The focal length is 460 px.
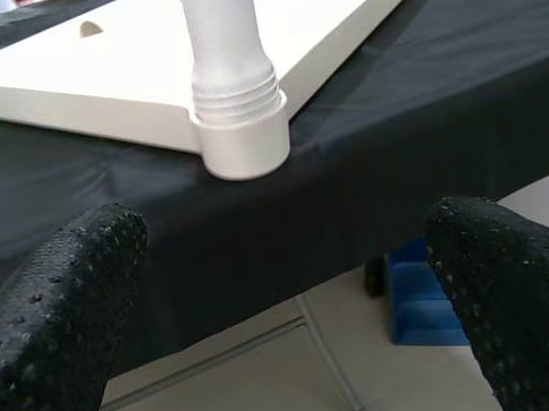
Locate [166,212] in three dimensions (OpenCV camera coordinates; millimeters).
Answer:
(-55, 3, 233)

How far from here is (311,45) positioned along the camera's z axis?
0.996 ft

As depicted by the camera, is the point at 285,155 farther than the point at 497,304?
Yes

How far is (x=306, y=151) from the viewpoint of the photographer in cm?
24.9

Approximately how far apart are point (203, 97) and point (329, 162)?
7.5cm

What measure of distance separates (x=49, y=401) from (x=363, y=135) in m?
0.219

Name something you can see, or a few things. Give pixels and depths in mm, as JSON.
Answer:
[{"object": "socket", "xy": [242, 138], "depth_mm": 226}]

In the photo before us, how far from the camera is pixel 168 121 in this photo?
265 mm

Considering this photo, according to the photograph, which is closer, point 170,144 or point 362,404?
point 170,144

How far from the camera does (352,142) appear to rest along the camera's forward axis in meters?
0.252

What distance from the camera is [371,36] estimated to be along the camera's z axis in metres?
0.385

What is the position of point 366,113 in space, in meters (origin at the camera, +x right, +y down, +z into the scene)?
(0.053, -0.053, 0.267)

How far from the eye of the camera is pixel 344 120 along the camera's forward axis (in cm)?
26.2

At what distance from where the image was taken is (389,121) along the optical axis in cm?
26.1

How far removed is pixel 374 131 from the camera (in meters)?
0.256

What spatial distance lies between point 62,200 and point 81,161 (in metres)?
0.045

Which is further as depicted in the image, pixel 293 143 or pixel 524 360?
pixel 293 143

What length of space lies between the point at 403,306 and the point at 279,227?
77.0 centimetres
